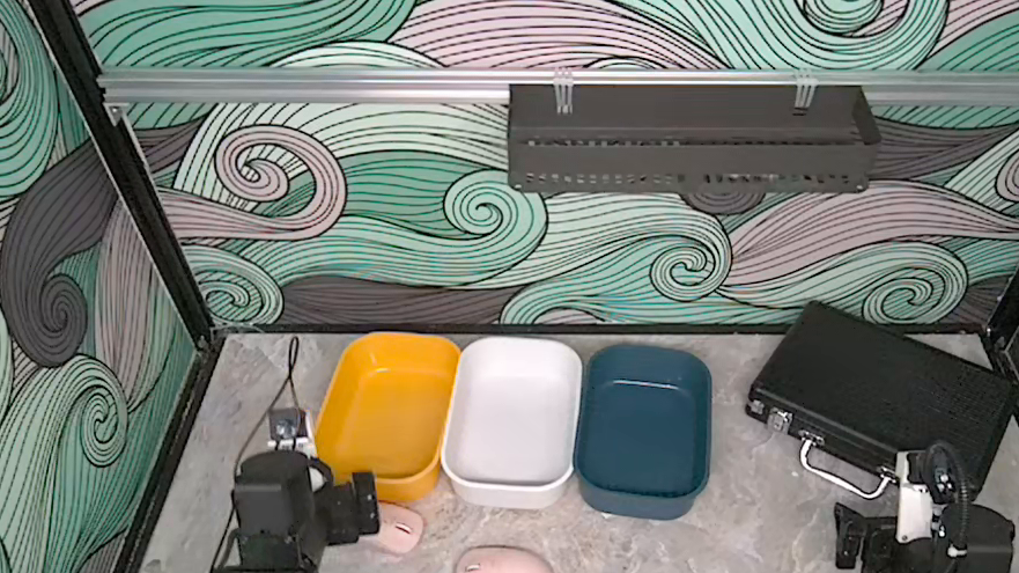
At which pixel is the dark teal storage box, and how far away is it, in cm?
(644, 413), 112.9 cm
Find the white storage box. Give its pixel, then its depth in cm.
(510, 442), 110.7 cm
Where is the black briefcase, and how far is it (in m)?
(862, 396), 1.075 m
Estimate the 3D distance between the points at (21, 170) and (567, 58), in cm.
60.1
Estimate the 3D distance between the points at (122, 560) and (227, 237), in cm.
44.7
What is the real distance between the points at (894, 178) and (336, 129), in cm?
71.4
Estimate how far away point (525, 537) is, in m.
1.014
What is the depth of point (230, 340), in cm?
123.3
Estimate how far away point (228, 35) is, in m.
0.949
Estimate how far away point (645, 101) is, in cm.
96.4
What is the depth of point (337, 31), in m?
0.947
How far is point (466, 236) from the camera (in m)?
1.169
